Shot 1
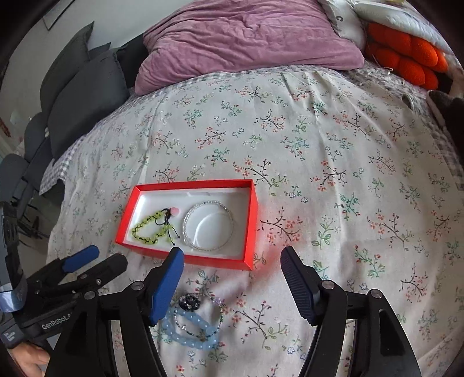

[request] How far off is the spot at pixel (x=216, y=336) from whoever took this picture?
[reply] 0.167 metres.
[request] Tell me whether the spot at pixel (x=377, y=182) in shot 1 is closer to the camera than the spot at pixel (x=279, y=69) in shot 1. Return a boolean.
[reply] True
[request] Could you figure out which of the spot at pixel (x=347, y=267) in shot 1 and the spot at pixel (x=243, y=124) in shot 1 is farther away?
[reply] The spot at pixel (x=243, y=124) in shot 1.
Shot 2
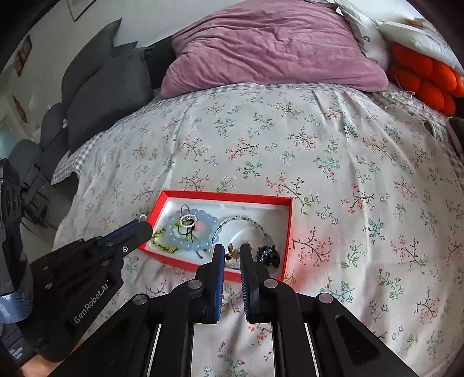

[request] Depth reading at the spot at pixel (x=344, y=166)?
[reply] 0.248 metres.
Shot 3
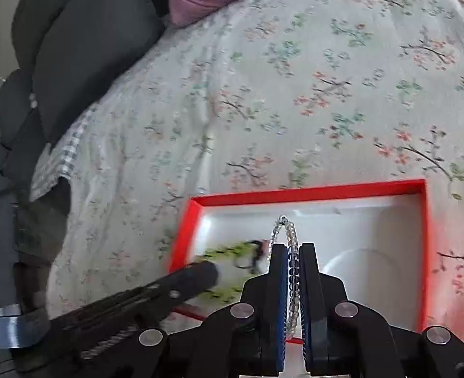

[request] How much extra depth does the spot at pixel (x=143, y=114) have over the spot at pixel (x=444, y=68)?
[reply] 0.272 metres.
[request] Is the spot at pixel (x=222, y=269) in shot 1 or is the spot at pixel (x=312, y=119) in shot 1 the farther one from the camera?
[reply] The spot at pixel (x=312, y=119) in shot 1.
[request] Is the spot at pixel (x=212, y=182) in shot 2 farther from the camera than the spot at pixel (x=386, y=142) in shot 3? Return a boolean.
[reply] True
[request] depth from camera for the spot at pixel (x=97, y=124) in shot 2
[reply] 0.621 metres.
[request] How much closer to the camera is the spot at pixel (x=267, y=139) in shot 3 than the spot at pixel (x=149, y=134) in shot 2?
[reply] 0.115 metres.
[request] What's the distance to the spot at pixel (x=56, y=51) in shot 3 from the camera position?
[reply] 0.761 metres.
